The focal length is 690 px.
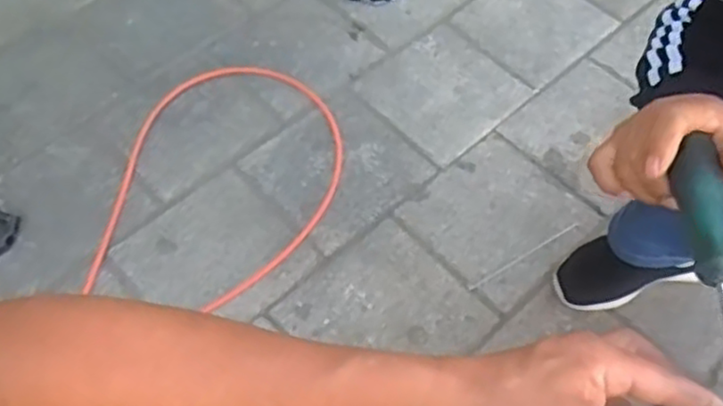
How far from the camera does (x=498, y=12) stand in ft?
4.331

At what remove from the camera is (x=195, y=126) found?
3.827ft

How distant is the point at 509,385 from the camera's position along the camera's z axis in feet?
1.084

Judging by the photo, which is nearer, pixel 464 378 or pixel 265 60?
pixel 464 378

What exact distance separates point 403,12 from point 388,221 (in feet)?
1.574

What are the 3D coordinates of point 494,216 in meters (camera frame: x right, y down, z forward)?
(0.206, 0.022, 1.058)

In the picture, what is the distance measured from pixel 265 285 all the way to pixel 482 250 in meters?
0.324

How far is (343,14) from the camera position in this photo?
51.73 inches

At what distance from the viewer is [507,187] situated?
1094mm

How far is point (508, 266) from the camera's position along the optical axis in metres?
1.006

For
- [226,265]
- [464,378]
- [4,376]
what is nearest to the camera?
[4,376]

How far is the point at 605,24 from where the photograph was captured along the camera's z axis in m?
1.333

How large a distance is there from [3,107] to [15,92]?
3.4 cm

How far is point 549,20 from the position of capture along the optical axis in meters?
1.299

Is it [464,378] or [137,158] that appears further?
[137,158]

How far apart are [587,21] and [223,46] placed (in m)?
0.695

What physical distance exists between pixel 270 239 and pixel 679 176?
0.681 meters

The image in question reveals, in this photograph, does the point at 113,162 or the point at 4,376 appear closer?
the point at 4,376

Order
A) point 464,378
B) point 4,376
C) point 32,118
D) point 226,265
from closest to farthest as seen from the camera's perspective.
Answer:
point 4,376, point 464,378, point 226,265, point 32,118

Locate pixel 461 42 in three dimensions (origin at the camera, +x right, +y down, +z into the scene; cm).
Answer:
(18.5, -29.7, 127.3)

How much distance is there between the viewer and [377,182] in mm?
1088

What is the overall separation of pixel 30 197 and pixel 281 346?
879 millimetres

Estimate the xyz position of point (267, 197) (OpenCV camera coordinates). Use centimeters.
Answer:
(-14.7, -0.9, 108.1)
